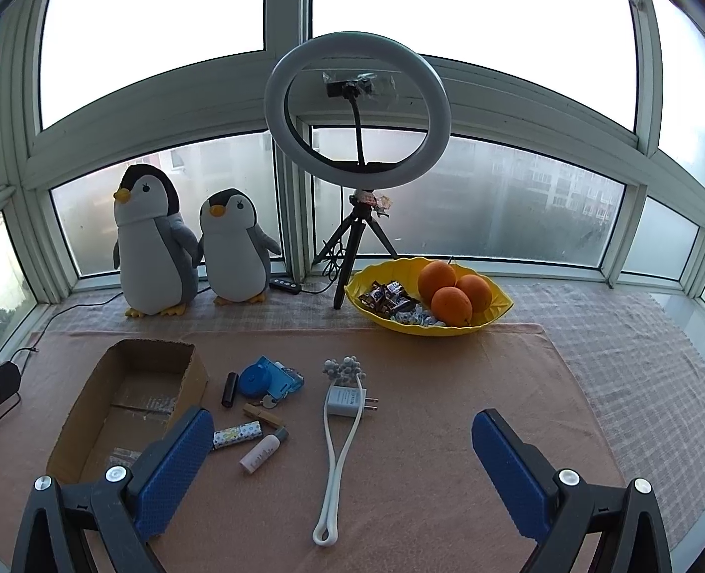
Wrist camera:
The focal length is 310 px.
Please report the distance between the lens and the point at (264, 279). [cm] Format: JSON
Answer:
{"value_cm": 57.0}
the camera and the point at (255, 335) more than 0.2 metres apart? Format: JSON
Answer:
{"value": true}
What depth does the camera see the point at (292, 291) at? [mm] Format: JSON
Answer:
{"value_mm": 603}
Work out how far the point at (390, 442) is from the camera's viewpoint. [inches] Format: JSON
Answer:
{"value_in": 13.4}
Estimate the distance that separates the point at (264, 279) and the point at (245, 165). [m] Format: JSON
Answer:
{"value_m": 0.230}
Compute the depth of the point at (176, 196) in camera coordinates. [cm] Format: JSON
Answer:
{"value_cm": 50.9}
